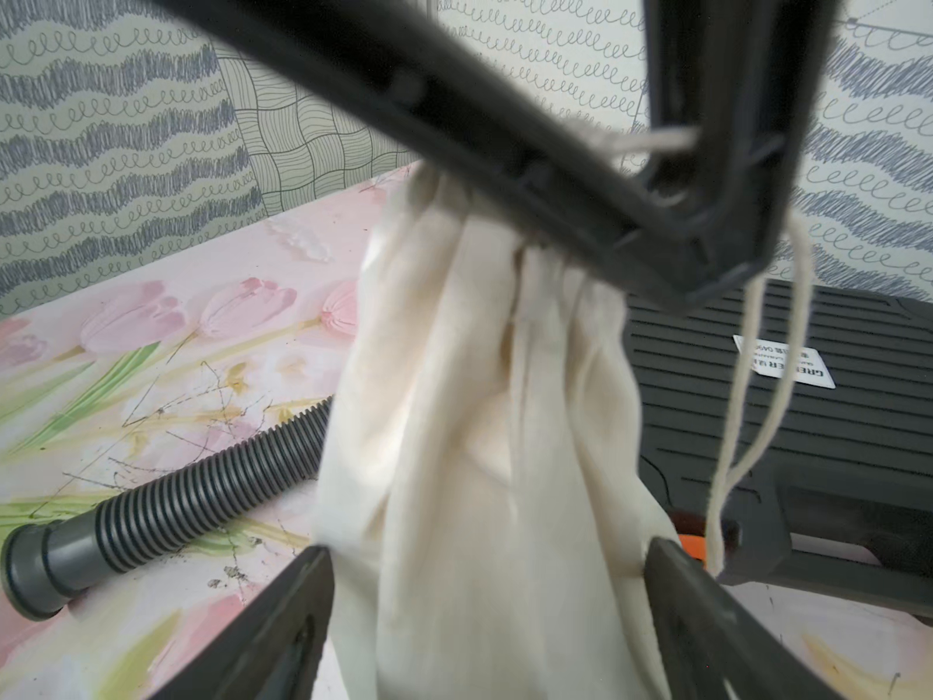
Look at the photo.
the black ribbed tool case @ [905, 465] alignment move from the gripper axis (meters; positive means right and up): [0.28, -0.10]
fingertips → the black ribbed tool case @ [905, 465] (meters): 0.33
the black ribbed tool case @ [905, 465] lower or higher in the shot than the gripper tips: higher
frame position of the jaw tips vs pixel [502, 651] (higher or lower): higher
